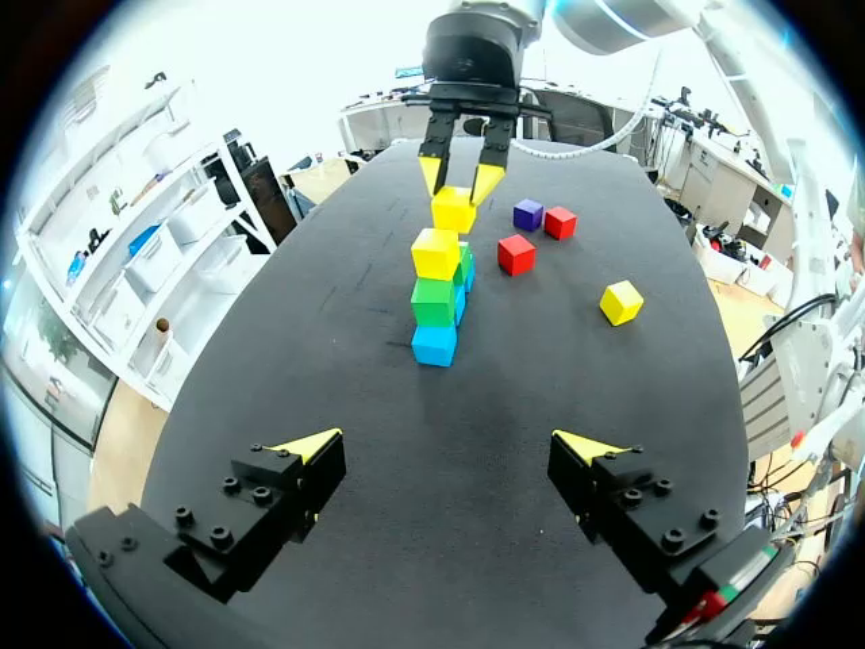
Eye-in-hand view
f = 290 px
**Question:** If the camera photo were rotated 180 degrees, which side of the green cube at (434,296) would the yellow cube at (619,303) appear on: right or left?
A. left
B. right
**Answer:** A

**Question:** Which way should the wrist shift in the image, left or right, to go from hovering above the green cube at (434,296) to hovering above the yellow cube at (619,303)?
A. left
B. right
**Answer:** B

